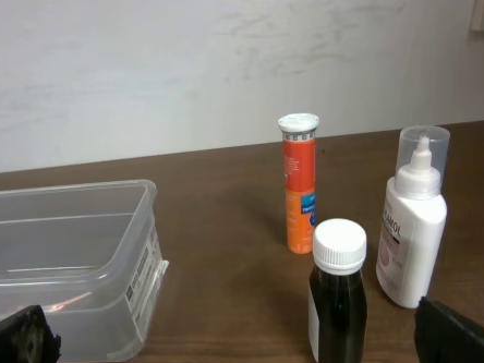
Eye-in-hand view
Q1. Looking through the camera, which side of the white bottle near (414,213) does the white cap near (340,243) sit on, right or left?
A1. left

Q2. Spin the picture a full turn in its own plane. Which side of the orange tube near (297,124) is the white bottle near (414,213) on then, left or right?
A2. right

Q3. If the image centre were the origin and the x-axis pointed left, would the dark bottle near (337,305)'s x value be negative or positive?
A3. negative

